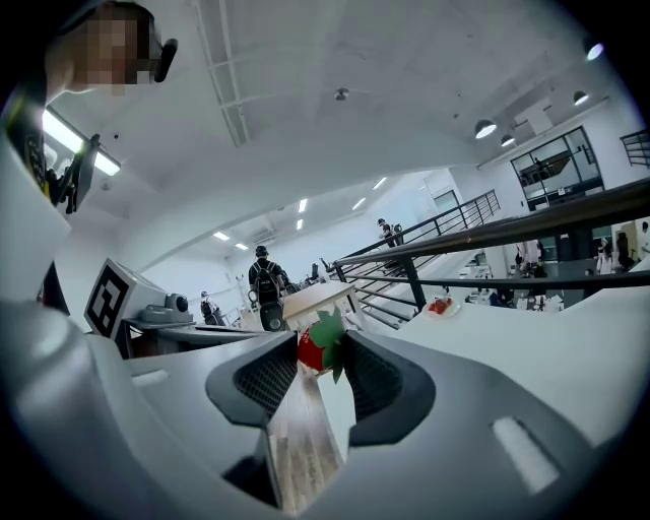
[request] From where this photo was taken, how far away is pixel (237, 211)?
[reply] ~2.02 metres.
[request] depth check: pixel (402, 131) vs pixel (448, 164), which is farther
[reply] Pixel (448, 164).
[request] distance from camera to pixel (379, 137)?
[reply] ~2.52 metres.
[request] Looking at this photo, what's the depth of pixel (363, 323)?
[reply] ~1.61 metres.
[request] What's the z-distance of pixel (355, 163) from the camera?
[reply] ~2.48 metres.
[request] camera to pixel (351, 290) distance pls
[reply] ~1.59 metres.
